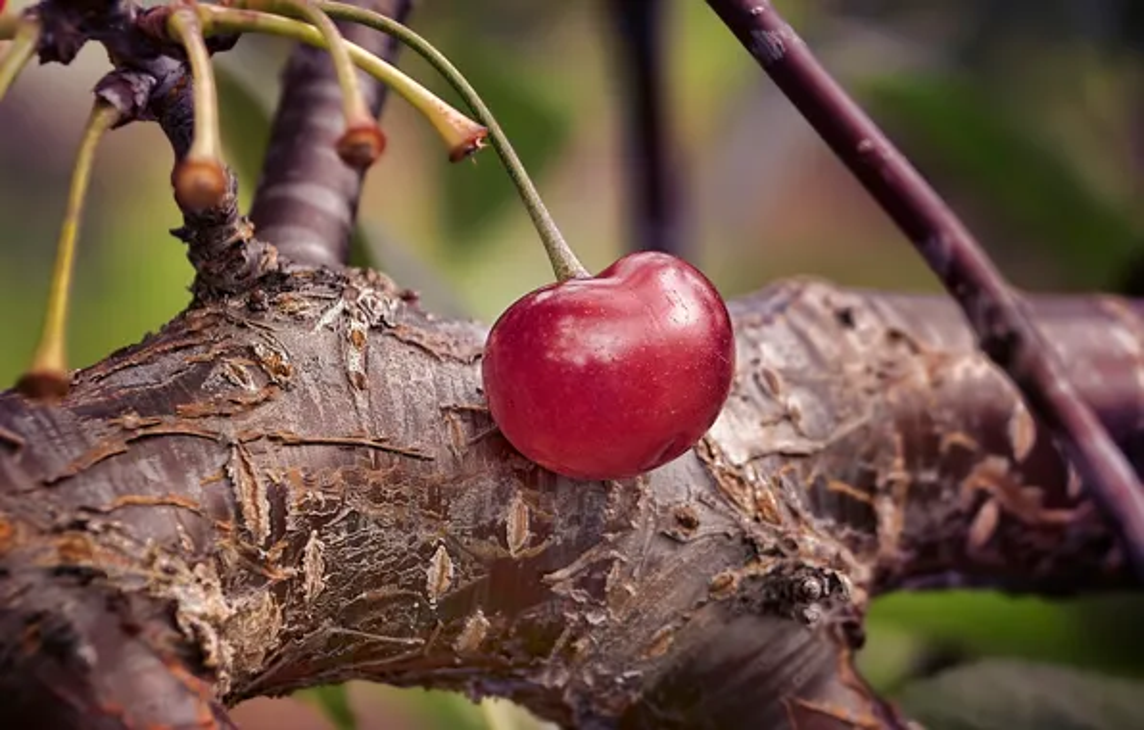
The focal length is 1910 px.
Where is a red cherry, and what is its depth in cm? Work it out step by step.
Pixel: (611, 367)
Edge pixels: (494, 415), (730, 319)
Size in pixels = sqrt((730 - 494)^2 + (415 - 319)^2) = 255 px
Actual size: about 2.1 cm
Depth = focal length * actual size / size in pixels = 1910 * 2.1 / 255 = 15.7 cm
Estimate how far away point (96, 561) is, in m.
0.149
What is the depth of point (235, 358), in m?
0.165
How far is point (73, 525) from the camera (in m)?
0.149
